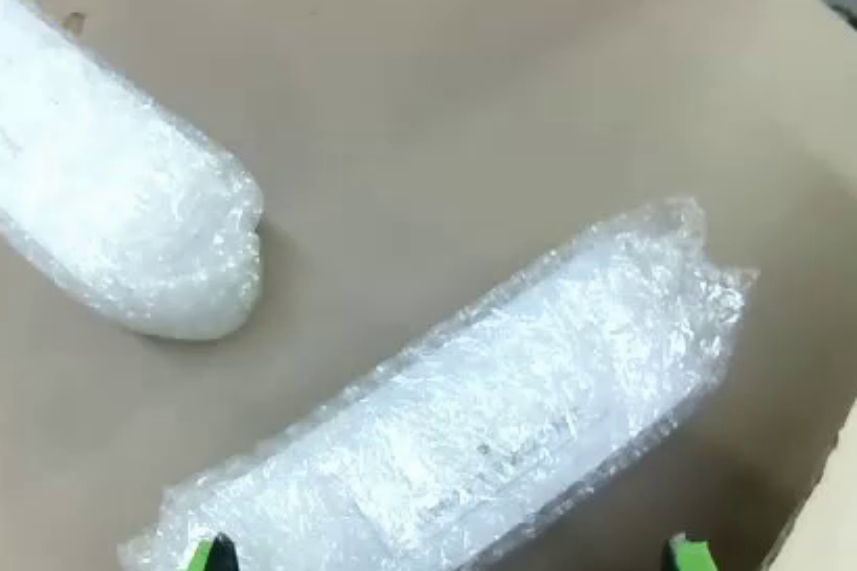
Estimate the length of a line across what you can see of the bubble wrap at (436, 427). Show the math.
True size ≈ 5.4 cm
Edges: (393, 357), (509, 546)
Size in the image = √((509 - 393)² + (546 - 357)²) = 222 px
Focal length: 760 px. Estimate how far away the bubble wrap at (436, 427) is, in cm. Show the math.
Depth = focal length × true size / size in the image = 760 × 5.4 / 222 = 18.5 cm
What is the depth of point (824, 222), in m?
0.283
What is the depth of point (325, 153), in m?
0.267
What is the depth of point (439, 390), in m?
0.177
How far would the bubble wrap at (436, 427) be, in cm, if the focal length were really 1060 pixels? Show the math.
Depth = focal length × true size / size in the image = 1060 × 5.4 / 222 = 25.8 cm
